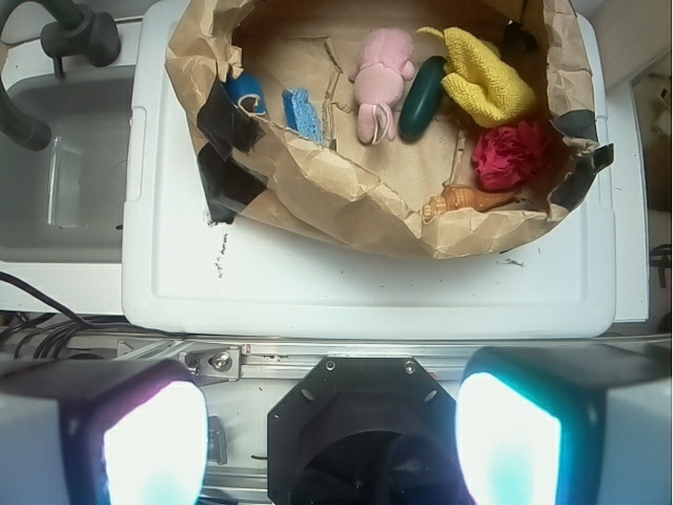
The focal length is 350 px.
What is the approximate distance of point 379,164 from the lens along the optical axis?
27.9 cm

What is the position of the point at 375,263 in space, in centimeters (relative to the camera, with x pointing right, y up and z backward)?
(4.4, -0.5, -27.3)

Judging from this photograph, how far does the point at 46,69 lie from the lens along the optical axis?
30.2cm

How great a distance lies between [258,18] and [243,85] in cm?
6.3

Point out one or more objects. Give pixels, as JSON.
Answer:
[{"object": "yellow cloth", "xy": [486, 79]}, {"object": "white lid", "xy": [368, 284]}]

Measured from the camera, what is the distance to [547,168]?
0.238m

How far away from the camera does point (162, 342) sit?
290 mm

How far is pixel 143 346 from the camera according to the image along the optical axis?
0.951 feet

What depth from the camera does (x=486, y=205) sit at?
265mm

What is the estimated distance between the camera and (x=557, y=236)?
0.893 ft

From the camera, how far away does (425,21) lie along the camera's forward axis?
280 millimetres

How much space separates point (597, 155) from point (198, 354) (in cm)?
29.5

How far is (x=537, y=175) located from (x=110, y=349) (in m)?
0.371

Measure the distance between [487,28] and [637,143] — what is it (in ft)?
0.553

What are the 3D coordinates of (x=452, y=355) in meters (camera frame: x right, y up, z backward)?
(0.105, -0.077, -0.272)
